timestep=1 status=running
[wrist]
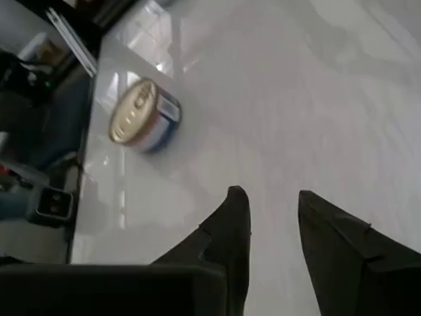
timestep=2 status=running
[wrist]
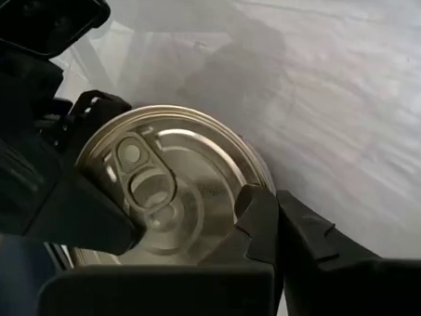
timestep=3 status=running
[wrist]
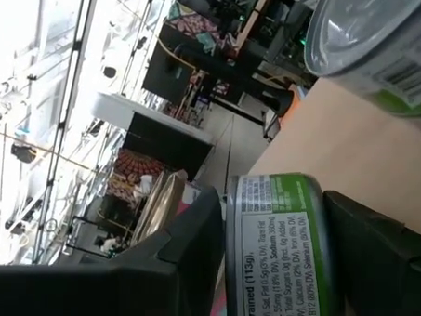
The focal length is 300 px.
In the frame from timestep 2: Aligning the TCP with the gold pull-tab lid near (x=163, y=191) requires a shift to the left.
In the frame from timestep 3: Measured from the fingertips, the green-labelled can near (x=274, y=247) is 1.1 inches away.
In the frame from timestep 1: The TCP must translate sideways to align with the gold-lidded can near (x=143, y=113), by 4.9 inches left.
